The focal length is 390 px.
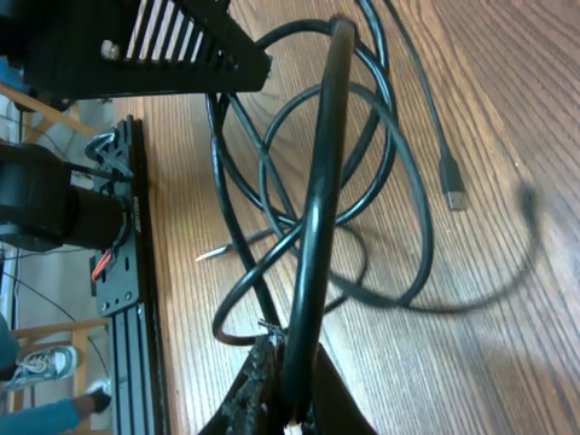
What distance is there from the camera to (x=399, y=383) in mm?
276

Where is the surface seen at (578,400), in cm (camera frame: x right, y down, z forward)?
(16.7, 10.6, 22.1)

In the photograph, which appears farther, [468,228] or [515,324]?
[468,228]

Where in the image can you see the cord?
(322,207)

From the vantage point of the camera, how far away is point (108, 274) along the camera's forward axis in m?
0.442

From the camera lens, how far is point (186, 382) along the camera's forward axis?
0.380 metres

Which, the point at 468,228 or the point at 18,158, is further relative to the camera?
the point at 18,158

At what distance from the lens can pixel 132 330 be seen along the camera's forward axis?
41.1 centimetres

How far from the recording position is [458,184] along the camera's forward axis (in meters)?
0.286

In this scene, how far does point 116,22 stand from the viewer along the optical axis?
138mm

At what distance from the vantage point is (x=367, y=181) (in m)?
0.326

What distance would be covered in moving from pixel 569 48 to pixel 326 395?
0.314m

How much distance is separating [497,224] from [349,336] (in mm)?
136

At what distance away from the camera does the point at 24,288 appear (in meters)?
2.035

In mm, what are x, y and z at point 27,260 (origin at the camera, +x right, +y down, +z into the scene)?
(-1386, 226, 2097)

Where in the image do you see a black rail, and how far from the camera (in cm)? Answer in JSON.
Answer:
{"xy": [128, 363], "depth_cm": 40.4}

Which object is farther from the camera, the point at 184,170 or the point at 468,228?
the point at 184,170

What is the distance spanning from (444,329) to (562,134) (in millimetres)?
154
